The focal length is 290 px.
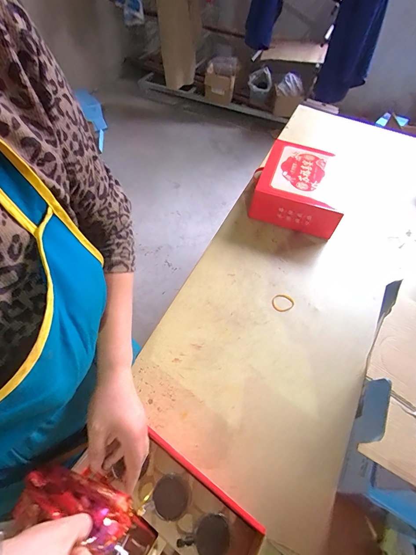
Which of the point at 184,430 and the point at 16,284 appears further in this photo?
the point at 184,430

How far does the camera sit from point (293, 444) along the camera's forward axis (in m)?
0.592

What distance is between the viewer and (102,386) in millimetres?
370

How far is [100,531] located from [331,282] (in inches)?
30.17

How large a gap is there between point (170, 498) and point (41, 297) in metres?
0.430

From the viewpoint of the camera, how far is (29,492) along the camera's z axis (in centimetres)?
35.4

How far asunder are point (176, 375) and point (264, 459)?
0.245 meters

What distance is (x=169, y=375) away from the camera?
64.8cm

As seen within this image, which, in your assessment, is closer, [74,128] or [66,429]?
[74,128]

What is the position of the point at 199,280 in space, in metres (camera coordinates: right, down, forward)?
(-0.023, 0.008, 0.814)

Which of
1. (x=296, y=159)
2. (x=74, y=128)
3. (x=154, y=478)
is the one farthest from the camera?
(x=296, y=159)

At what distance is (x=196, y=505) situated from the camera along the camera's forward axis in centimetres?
46.6

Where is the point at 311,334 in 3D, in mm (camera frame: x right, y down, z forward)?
(267, 146, 742)

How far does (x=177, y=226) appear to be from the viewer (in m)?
1.925

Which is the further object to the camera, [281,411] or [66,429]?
[281,411]

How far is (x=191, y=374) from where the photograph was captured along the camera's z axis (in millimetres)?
651

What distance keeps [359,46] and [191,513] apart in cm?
289.6

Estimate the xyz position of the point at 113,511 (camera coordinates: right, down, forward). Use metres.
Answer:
(-0.125, 0.309, 0.380)

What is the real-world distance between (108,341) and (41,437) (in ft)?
0.467

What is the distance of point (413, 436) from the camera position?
0.401 meters

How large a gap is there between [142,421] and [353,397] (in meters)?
0.518

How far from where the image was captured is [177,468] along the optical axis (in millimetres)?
495

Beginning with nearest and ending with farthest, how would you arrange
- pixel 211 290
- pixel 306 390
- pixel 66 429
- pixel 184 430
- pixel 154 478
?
pixel 66 429, pixel 154 478, pixel 184 430, pixel 306 390, pixel 211 290
